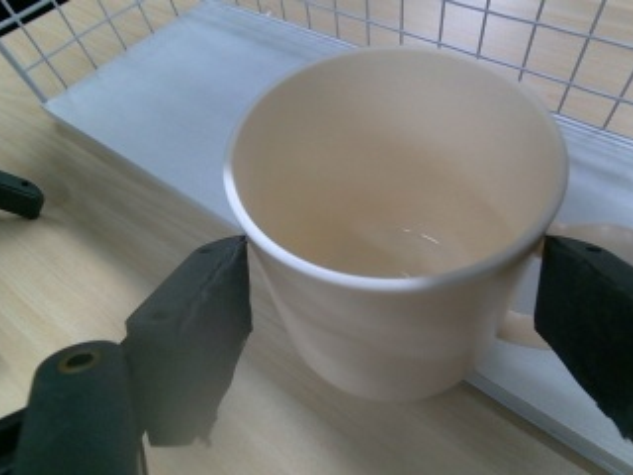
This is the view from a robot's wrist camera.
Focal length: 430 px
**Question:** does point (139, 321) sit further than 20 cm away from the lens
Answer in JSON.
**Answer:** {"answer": false}

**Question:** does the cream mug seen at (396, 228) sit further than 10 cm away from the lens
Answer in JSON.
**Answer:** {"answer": true}

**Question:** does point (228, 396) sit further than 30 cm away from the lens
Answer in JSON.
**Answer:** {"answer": false}

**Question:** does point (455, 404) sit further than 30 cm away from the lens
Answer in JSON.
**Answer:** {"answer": false}

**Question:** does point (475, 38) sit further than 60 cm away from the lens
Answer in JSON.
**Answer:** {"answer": false}

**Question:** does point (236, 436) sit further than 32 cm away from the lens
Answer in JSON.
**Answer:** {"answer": false}

